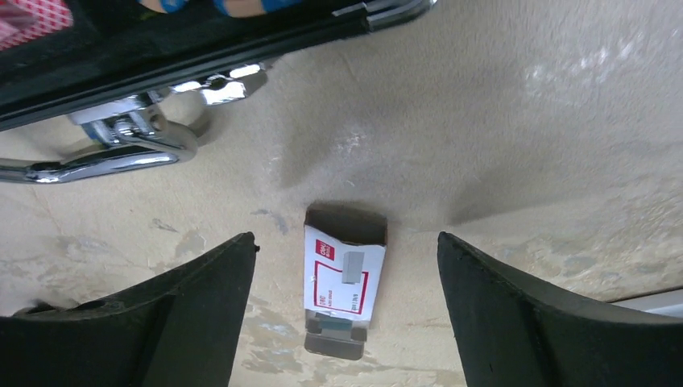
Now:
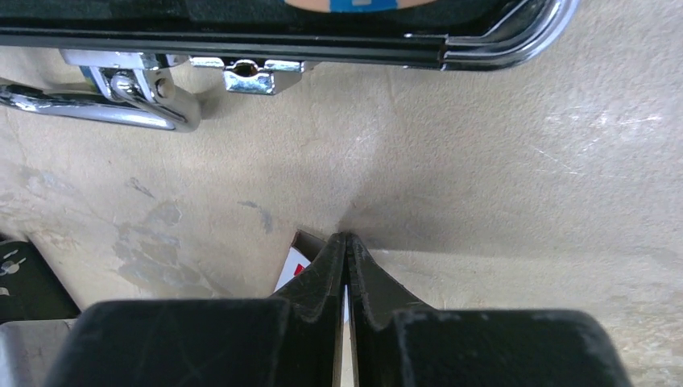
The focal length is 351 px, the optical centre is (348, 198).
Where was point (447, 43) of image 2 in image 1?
[368, 10]
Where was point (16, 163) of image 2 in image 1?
[53, 236]
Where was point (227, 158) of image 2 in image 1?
[230, 175]
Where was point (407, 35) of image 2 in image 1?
[335, 13]
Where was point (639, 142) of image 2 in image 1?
[577, 50]
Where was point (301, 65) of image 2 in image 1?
[260, 65]
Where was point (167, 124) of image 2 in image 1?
[170, 158]
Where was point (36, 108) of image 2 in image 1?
[59, 178]
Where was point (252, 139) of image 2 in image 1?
[246, 151]
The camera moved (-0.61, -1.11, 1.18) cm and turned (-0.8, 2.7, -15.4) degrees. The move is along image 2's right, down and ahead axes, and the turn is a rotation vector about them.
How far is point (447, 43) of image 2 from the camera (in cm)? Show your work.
In image 1: (368, 10)
Lens distortion: small
Corrected for the turn = (368, 10) rotated by (0.8, -2.7, 15.4) degrees = (402, 15)
Disparity in x = 402 - 447 = -45 px
Pixels from centre = 402 - 348 = 54 px
Depth = (focal length · move right - pixels from centre · move ahead) / disparity = (351 · (-0.61) - 54 · 1.18) / (-45) = (-214.11 - 63.72) / (-45) = -277.83 / (-45) = 6.2 cm
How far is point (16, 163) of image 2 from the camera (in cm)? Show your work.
In image 1: (53, 236)
Lens distortion: small
Corrected for the turn = (53, 236) rotated by (0.8, -2.7, 15.4) degrees = (25, 147)
Disparity in y = 147 - 163 = -16 px
Pixels from centre = 147 - 198 = -51 px
Depth = (focal length · move down - pixels from centre · move ahead) / disparity = (351 · (-1.11) - (-51) · 1.18) / (-16) = (-389.61 - (-60.18)) / (-16) = -329.43 / (-16) = 20.6 cm
